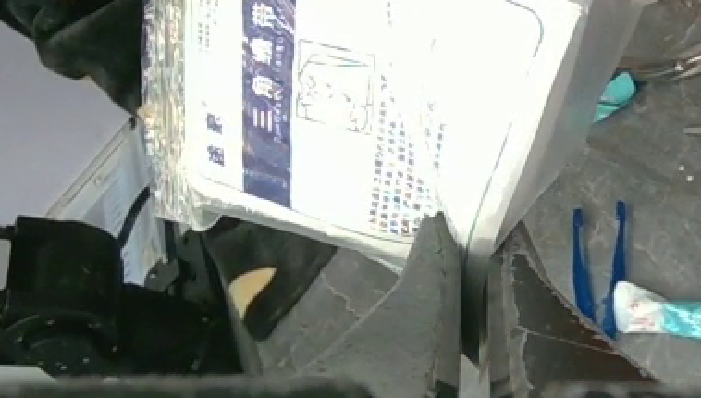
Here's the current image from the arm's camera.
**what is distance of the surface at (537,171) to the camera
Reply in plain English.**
Estimated at 12.8 centimeters.

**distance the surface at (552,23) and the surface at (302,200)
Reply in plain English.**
It's about 7.0 centimeters.

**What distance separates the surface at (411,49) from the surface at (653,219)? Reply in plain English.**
Estimated: 27.6 centimeters.

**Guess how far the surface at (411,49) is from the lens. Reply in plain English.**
Maybe 13.9 centimeters.

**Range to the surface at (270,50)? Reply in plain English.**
About 16.1 centimeters from the camera.

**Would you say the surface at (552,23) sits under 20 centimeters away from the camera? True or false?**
True

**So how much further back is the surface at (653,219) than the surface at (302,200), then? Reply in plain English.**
Estimated 20.7 centimeters.

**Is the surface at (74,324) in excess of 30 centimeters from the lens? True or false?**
True

